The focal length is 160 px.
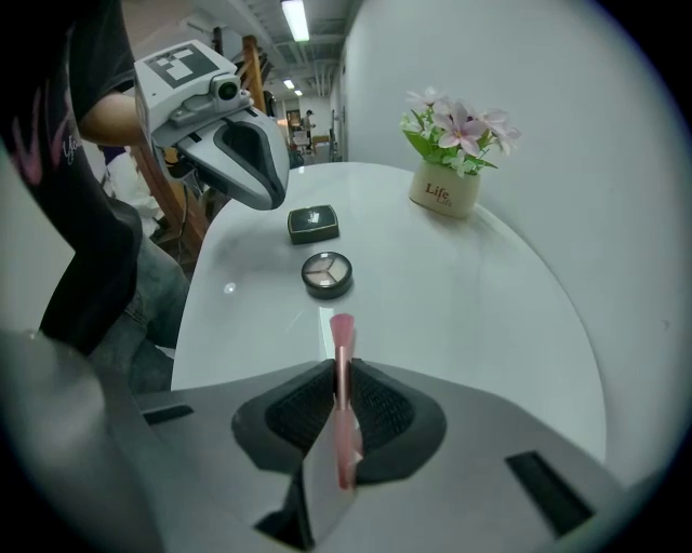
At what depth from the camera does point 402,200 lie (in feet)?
0.92

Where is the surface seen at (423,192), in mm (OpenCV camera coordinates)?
(137, -151, 249)

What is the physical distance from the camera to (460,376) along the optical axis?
104 millimetres

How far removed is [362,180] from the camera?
0.35 metres

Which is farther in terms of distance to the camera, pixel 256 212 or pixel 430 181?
pixel 256 212

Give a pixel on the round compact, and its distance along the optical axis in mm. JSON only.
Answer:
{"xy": [325, 272], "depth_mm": 152}

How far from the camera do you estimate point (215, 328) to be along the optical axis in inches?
5.21

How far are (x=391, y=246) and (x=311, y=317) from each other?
12.8 centimetres

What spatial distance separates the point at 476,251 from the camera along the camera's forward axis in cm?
19.4

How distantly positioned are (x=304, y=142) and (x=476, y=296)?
15.086 feet

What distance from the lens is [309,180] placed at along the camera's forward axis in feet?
1.17

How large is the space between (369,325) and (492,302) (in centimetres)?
14.2

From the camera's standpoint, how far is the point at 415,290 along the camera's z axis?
0.16m

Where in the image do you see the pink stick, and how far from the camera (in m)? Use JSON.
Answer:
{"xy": [341, 346], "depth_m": 0.118}

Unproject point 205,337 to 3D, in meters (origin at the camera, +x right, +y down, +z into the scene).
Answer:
(-0.134, 0.056, 0.126)

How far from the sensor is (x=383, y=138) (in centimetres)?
90.5

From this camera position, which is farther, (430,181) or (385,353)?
(430,181)

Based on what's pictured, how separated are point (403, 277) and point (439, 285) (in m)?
0.04
